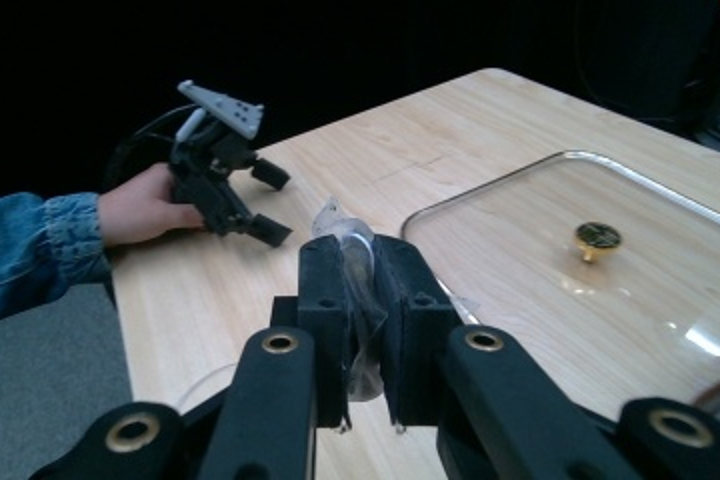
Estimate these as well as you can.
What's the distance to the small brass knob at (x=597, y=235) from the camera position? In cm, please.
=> 34.4cm.
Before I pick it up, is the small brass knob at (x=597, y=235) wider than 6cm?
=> Nope.
